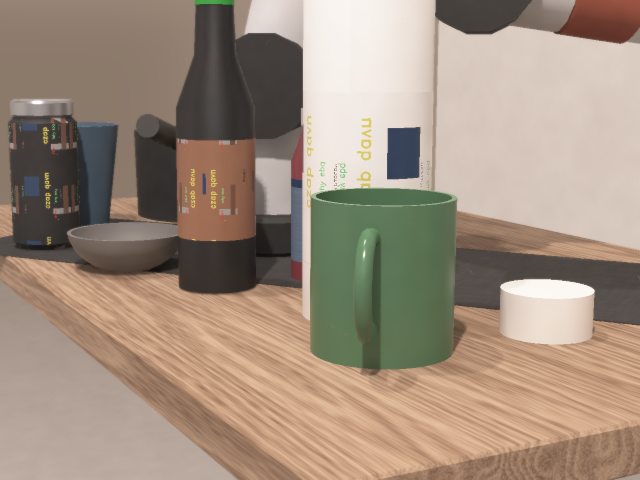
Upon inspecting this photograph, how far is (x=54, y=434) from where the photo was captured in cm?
287.0

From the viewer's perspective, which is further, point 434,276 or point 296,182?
point 296,182

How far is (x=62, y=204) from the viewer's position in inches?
38.61

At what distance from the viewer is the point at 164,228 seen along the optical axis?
0.942 meters

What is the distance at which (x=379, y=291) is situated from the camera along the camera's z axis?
24.05 inches

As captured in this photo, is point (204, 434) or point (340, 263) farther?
point (340, 263)

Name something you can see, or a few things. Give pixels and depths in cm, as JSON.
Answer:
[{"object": "jar", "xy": [43, 172], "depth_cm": 96.8}, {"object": "bottle", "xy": [216, 161], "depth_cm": 79.3}]

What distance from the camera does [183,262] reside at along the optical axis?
2.682ft

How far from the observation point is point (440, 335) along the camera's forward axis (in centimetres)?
63.0

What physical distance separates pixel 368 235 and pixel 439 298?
6.9cm

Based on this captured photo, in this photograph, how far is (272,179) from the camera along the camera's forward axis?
96.9cm

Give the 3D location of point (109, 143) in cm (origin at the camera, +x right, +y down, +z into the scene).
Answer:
(-20.7, -9.5, 105.6)

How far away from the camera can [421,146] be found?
2.314 ft

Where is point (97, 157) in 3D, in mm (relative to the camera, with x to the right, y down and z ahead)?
(-217, -80, 1047)

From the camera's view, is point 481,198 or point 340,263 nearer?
point 340,263

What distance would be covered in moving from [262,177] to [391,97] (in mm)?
303

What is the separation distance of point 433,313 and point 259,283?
25.4 cm

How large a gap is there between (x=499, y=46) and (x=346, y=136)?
0.806 meters
